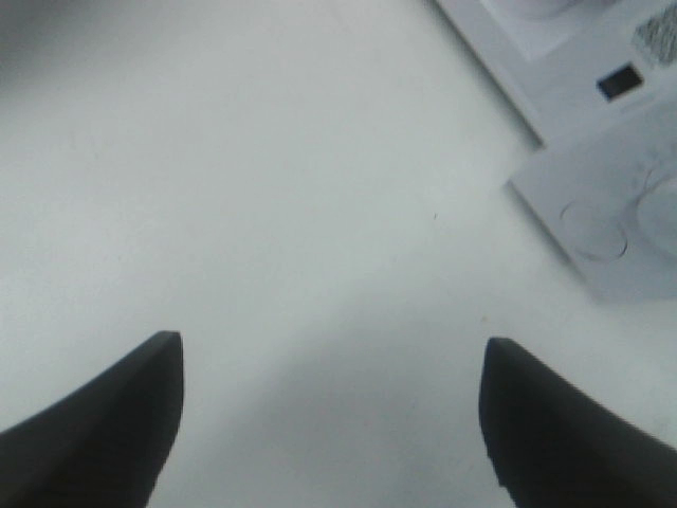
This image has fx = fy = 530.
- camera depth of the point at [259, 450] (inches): 9.5
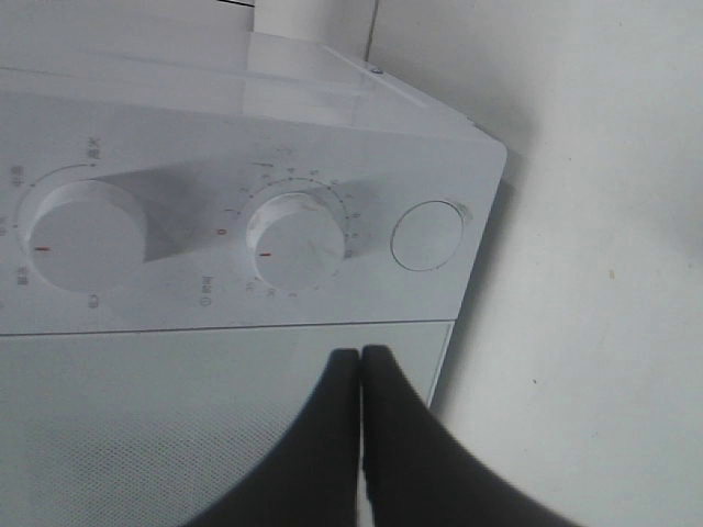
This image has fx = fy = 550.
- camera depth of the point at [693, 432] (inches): 6.3
